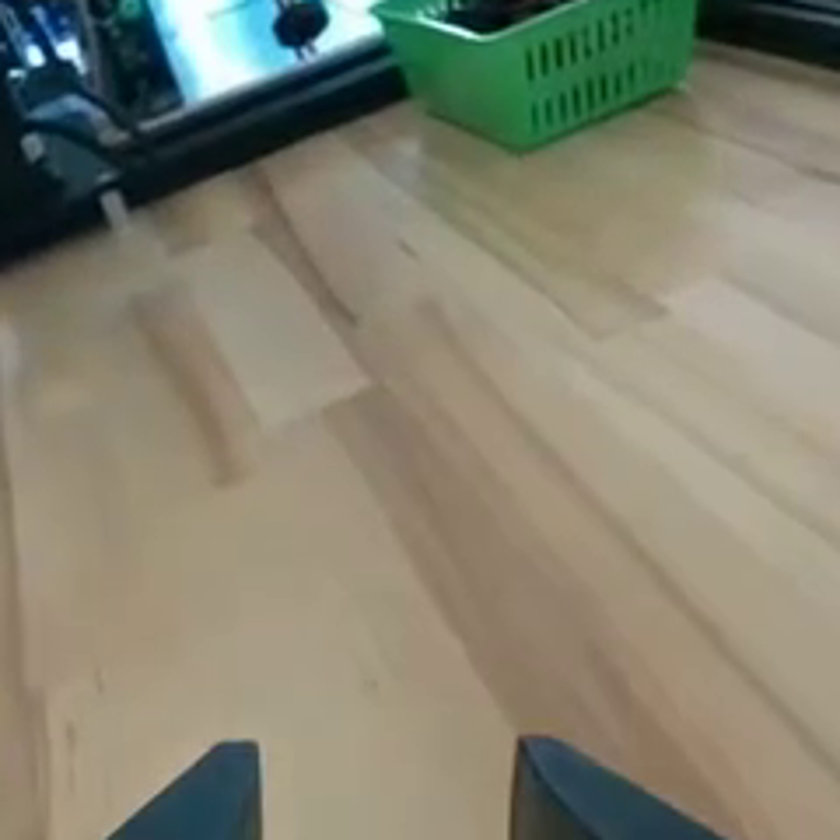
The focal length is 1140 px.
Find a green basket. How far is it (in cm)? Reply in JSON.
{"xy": [523, 82], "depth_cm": 50.0}
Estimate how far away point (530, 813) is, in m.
0.098
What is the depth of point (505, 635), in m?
0.279
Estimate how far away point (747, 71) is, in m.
0.518
